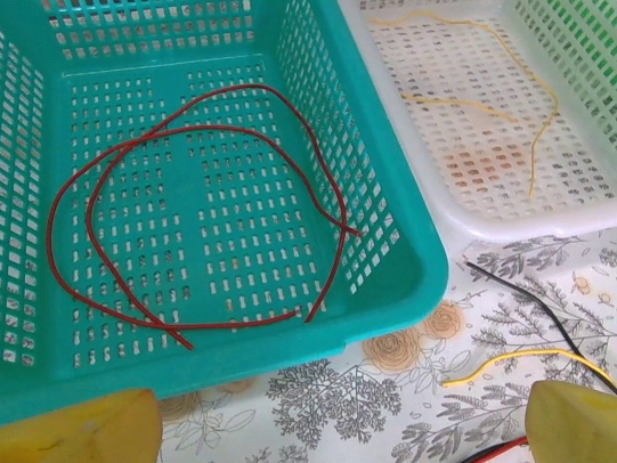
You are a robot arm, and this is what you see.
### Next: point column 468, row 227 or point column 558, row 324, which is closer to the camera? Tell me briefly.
Point column 468, row 227 is nearer the lens.

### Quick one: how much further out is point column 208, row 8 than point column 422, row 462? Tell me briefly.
Around 13.5cm, I think.

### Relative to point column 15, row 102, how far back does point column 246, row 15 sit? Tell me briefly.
Depth difference is 6.9cm.

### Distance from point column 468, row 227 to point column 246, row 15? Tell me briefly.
roughly 29.9cm

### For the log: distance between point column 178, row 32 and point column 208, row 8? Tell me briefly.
It comes to 3.4cm.

